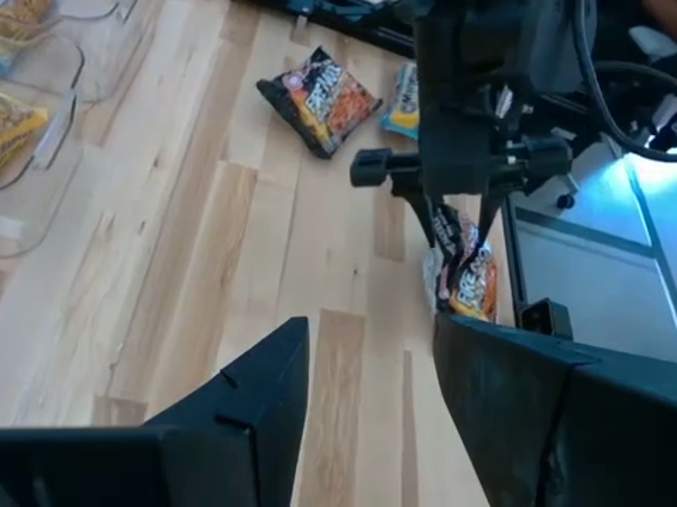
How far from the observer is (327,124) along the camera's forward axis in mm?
531

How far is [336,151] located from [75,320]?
0.340 m

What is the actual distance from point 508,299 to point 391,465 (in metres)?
0.246

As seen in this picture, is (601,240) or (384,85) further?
(601,240)

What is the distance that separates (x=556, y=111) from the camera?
2.637 ft

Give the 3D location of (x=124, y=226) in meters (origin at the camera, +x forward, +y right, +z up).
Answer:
(0.422, -0.200, 0.026)

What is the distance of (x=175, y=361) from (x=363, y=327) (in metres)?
0.180

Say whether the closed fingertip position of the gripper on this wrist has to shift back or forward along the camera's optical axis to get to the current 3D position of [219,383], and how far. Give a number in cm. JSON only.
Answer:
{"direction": "back", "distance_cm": 4.0}

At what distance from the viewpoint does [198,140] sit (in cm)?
50.0

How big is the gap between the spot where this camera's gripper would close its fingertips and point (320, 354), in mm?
329

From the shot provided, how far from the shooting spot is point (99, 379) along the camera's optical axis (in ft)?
1.157

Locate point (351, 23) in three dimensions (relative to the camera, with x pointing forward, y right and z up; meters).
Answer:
(0.679, 0.019, 0.343)

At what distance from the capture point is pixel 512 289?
1.806ft

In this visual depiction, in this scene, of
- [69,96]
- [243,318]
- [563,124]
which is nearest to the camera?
[243,318]

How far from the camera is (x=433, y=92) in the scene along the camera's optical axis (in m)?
0.353

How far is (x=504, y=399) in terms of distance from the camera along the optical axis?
7.4 centimetres

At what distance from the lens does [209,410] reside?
6.1 cm

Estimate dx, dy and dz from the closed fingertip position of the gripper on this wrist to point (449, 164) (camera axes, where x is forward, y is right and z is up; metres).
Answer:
(0.251, 0.079, 0.090)

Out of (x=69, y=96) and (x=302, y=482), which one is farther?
(x=69, y=96)

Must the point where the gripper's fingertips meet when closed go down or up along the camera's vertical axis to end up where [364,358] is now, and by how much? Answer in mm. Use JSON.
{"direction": "down", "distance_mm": 81}

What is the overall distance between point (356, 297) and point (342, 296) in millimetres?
15

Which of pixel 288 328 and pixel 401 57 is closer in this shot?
pixel 288 328

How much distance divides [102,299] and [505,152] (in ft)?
1.180

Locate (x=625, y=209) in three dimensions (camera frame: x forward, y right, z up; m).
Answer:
(2.531, 1.578, 0.244)

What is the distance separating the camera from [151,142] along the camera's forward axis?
476 mm

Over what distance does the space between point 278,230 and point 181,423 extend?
426 millimetres

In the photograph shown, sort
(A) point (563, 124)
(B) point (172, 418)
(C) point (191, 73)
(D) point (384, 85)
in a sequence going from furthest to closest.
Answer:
(A) point (563, 124) → (D) point (384, 85) → (C) point (191, 73) → (B) point (172, 418)
